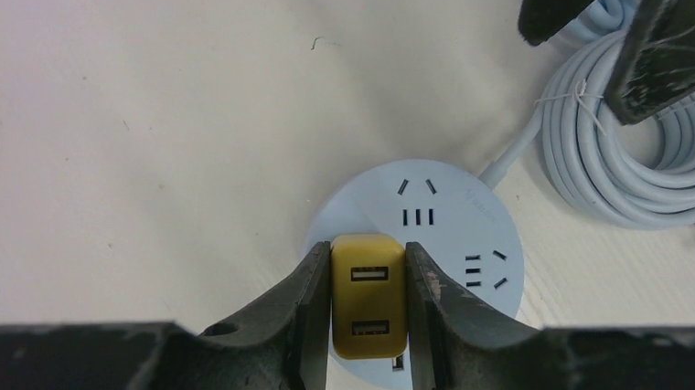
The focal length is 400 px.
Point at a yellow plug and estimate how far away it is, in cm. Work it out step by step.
Location: (368, 255)
Endpoints: (368, 234), (370, 357)
Span in pixels = √((370 − 368)² + (357 − 234)²) = 123 px
Real span ≈ 4.0 cm
Distance from the camera = focal length × real span ÷ span in pixels = 400 × 4.0 ÷ 123 = 13.0 cm
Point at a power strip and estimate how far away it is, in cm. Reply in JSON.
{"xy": [416, 199], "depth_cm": 17.8}
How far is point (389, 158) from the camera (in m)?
0.23
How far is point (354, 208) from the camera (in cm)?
17.6
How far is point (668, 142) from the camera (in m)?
0.22
